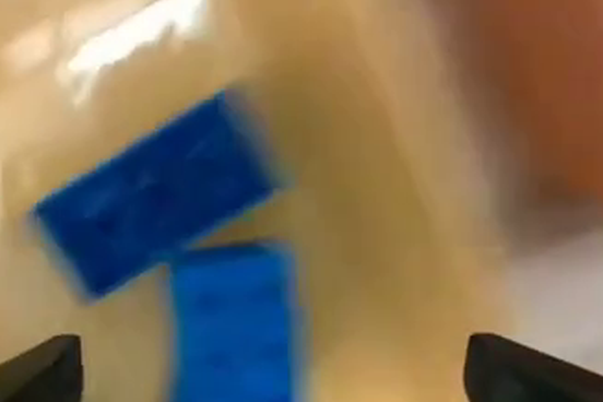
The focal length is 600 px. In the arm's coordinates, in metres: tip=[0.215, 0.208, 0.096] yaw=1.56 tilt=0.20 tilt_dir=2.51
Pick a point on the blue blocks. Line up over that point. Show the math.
Blue blocks: at (231, 360)
Spot straight below the gripper: (236, 296)
Gap right in the image ≈ -0.001 m
Gap up in the image ≈ -0.018 m
Image right, in the arm's axes = (cos(yaw), sin(yaw)) = (cos(1.56), sin(1.56)) = (0.011, 1.000)
Image up, in the arm's axes = (-sin(yaw), cos(yaw)) = (-1.000, 0.011)
Move = gap right × image right + gap up × image up = -0.001 × (0.011, 1.000) + (-0.018) × (-1.000, 0.011) = (0.018, -0.001) m
New position = tip + move = (0.215, 0.208) + (0.018, -0.001) = (0.233, 0.207) m
Length of the move = √(0.018² + (-0.001)²) = 0.018 m
Lined up already (within 0.02 m)? 0.018 < 0.02, so yes
